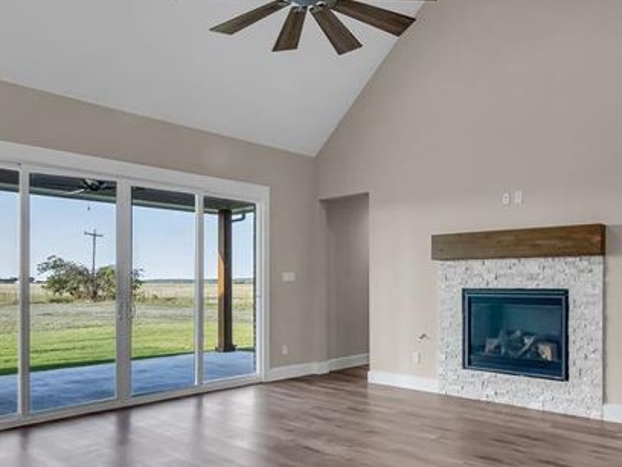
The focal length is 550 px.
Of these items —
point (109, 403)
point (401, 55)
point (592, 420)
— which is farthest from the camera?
point (401, 55)

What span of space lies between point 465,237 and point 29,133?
14.2 ft

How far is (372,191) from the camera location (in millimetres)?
6962

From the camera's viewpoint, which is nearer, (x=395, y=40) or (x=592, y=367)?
(x=592, y=367)

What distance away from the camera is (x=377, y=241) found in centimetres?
683

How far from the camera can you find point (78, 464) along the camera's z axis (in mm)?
3891

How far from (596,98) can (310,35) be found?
9.85 feet

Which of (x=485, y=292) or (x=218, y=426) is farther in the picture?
(x=485, y=292)

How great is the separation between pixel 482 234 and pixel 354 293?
299 centimetres

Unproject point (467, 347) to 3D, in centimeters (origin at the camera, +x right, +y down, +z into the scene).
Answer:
(172, 125, 578)

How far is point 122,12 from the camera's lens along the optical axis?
5076mm

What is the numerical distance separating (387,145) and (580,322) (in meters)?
3.11

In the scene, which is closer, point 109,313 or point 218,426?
point 218,426

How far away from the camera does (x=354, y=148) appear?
7.24 m

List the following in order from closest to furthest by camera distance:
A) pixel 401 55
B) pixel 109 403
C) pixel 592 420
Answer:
pixel 592 420 → pixel 109 403 → pixel 401 55

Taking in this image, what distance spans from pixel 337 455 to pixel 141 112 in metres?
4.06

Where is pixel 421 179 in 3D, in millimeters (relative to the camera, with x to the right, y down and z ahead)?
(1318, -614, 6414)

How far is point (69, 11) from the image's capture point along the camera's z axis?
487 cm

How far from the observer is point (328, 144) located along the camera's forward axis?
7.63 m

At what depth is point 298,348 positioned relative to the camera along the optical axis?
24.2ft

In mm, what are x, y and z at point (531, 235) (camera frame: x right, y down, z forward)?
(2170, 34, 5224)

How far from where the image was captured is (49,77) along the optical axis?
5.28 meters

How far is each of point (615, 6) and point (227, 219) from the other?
184 inches
